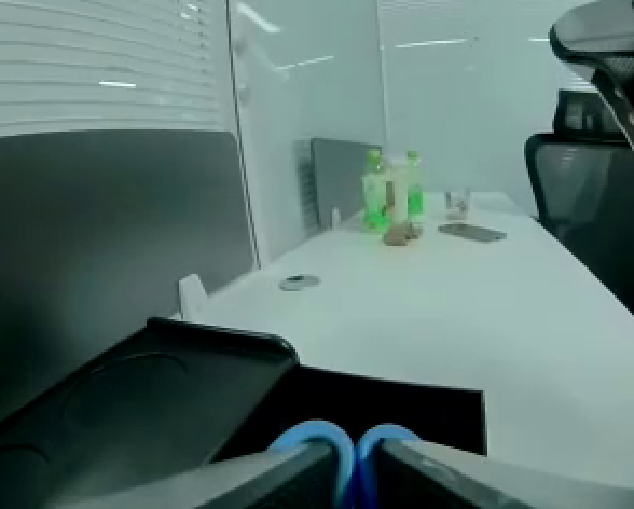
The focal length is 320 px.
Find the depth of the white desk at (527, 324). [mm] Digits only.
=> 319
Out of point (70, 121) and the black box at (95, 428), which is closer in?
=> black box at (95, 428)
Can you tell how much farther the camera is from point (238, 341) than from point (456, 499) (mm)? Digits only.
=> 153
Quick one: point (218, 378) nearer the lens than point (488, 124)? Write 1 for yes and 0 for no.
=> 1
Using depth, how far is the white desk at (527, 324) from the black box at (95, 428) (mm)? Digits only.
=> 401
